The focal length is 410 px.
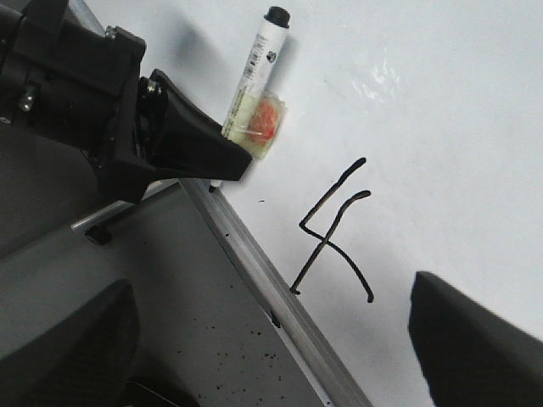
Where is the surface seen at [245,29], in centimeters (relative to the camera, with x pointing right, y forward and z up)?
(-2.0, 29.2, 11.6)

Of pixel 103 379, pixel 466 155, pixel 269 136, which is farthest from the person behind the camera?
pixel 269 136

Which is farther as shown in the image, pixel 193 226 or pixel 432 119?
pixel 193 226

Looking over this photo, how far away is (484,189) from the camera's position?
0.645 ft

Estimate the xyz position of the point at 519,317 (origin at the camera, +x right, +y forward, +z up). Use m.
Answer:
(0.110, 0.189, -0.055)

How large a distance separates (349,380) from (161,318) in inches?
41.69

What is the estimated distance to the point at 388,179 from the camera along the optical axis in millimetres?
227

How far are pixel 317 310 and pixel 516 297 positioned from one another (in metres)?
0.111

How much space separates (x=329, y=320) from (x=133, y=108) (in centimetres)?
16.5

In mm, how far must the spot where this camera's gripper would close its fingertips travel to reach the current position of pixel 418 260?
125

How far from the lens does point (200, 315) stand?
1.183 meters

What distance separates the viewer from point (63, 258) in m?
1.296

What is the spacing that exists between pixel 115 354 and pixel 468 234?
0.168m

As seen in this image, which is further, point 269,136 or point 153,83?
point 269,136

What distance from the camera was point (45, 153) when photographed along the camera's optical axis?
1067mm

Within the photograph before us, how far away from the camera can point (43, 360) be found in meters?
0.074

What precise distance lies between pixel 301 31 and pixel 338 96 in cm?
5.1

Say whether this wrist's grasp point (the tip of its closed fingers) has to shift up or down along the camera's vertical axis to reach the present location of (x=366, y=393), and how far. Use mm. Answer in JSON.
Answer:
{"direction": "down", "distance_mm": 82}

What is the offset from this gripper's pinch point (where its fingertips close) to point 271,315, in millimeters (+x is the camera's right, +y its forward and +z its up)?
(-3, 156, -47)

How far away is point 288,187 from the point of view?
0.888ft

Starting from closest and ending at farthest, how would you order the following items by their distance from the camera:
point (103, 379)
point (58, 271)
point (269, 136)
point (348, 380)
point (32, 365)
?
point (32, 365) → point (103, 379) → point (348, 380) → point (269, 136) → point (58, 271)

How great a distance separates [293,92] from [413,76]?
0.257ft

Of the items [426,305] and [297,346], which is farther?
[297,346]

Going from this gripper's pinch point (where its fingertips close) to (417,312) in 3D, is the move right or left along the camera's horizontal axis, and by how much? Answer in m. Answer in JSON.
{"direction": "right", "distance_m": 0.037}

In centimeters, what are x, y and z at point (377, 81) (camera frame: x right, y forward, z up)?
(5.6, 23.0, 6.2)

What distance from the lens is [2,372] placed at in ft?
0.230

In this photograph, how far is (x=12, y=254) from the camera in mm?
1312
